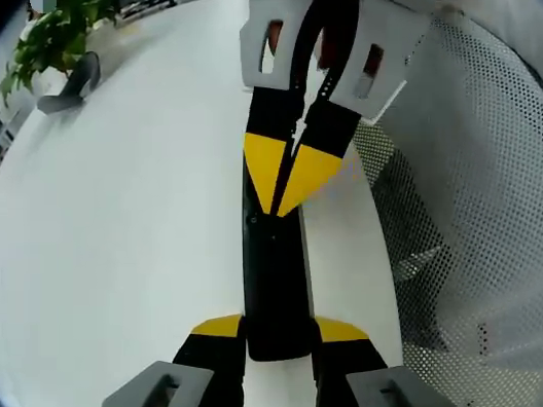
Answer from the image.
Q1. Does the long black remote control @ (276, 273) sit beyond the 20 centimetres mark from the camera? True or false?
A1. False.

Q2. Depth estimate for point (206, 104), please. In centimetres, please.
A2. 21.6

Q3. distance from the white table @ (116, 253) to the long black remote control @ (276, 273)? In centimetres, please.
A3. 13.2

